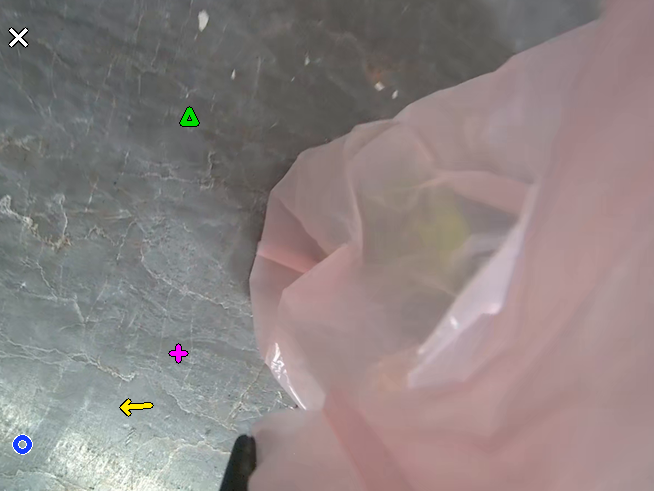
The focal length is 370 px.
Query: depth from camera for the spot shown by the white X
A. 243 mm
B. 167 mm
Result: B
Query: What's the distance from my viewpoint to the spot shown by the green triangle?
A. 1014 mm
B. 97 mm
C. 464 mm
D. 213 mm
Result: D
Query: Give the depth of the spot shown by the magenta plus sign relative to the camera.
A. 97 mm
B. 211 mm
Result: B
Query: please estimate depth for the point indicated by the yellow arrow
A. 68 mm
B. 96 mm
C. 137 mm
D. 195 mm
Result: D
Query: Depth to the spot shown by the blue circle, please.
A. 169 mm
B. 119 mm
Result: A
